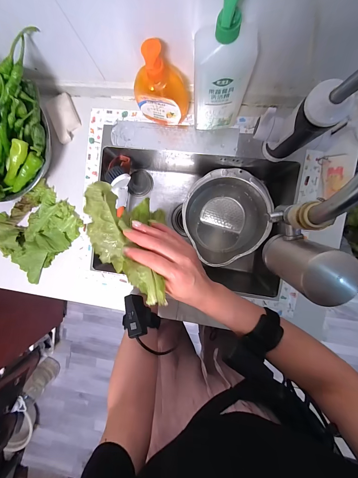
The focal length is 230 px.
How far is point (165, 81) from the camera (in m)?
0.406
